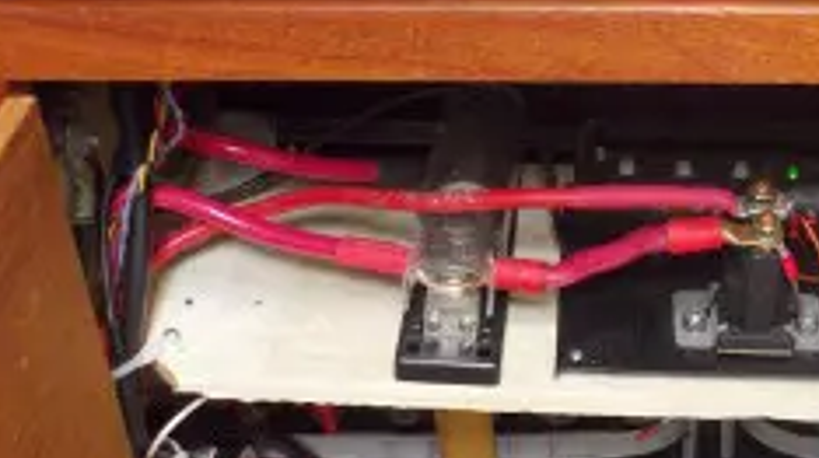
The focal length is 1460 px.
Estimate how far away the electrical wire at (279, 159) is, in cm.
87.5
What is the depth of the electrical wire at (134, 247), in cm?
76.4
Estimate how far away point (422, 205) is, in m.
0.802
